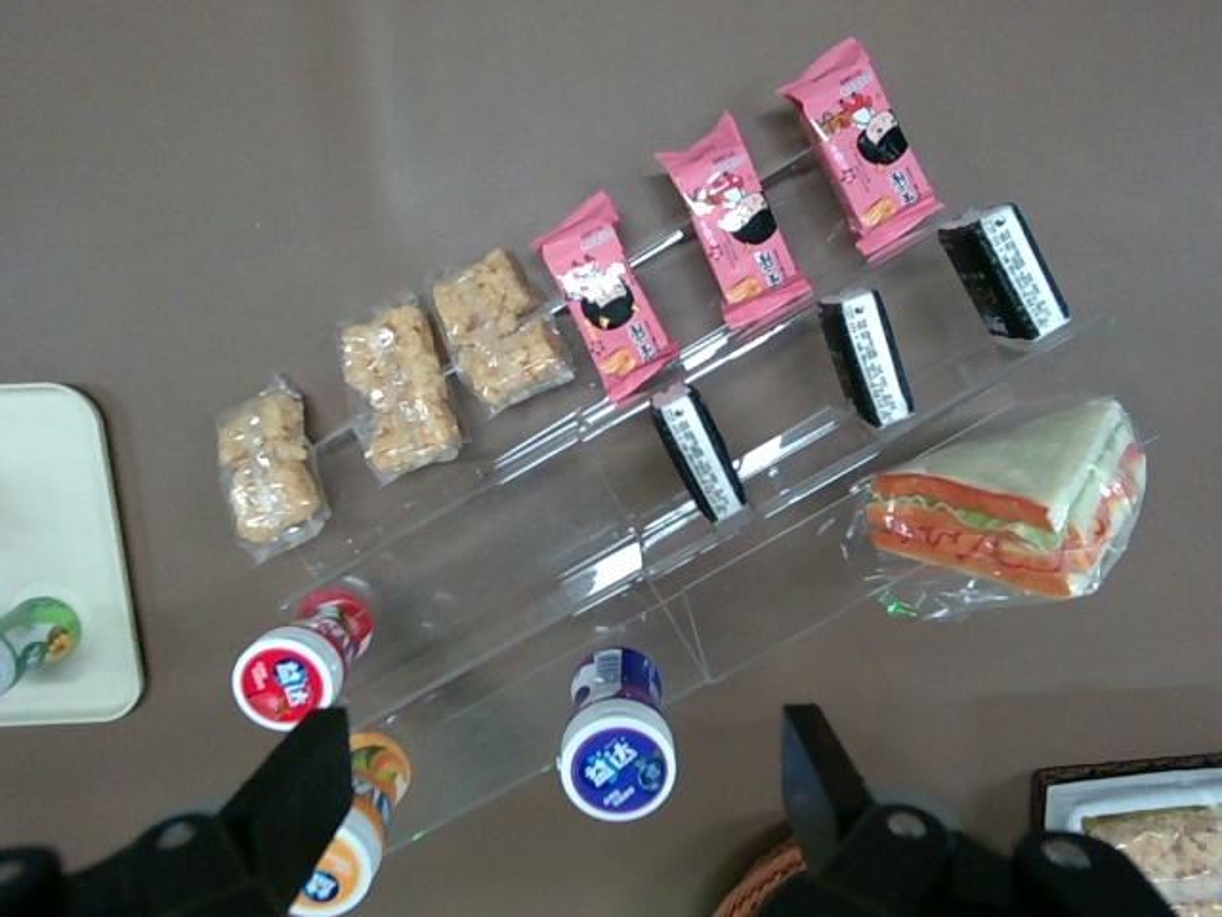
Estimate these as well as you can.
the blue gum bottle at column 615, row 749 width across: 5.3 centimetres
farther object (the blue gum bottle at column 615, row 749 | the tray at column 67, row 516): the tray
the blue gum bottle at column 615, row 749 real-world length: 9.2 centimetres
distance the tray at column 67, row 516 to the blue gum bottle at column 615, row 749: 47.9 centimetres
